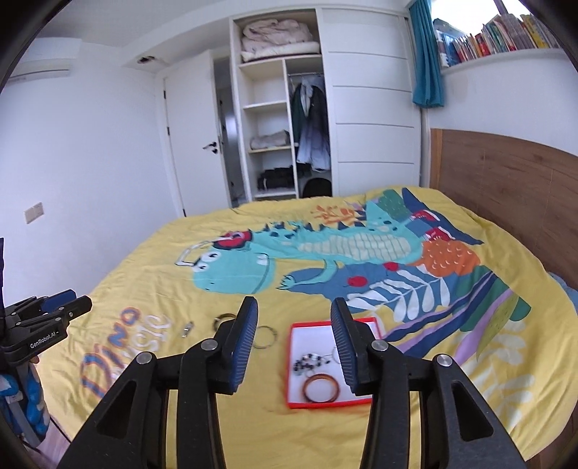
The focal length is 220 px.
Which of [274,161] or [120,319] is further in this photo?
[274,161]

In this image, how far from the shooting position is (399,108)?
4.300 ft

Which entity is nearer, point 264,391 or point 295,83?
point 264,391

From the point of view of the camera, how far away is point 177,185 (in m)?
2.30

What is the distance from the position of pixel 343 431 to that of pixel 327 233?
2.564ft

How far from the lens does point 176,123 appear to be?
188.8 cm

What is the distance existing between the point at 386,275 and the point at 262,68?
179.6 cm

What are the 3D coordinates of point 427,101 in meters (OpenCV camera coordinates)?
(0.875, -0.947, 1.034)

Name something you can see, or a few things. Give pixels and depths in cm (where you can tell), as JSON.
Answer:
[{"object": "red-rimmed white box", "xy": [294, 364], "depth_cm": 44.3}, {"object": "orange bangle", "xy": [321, 389]}, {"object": "dark bangle", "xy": [220, 319]}, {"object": "thin silver hoop", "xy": [266, 338]}]

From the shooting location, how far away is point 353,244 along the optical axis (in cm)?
85.9

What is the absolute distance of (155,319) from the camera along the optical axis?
0.58 metres

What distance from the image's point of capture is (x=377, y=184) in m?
1.61

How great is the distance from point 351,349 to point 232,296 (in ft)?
2.08

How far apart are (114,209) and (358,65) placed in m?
2.31

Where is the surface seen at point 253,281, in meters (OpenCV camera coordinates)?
(-0.135, 0.117, 0.729)

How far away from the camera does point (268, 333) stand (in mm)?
536

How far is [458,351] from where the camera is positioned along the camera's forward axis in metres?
0.36

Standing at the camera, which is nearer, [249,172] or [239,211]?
[239,211]
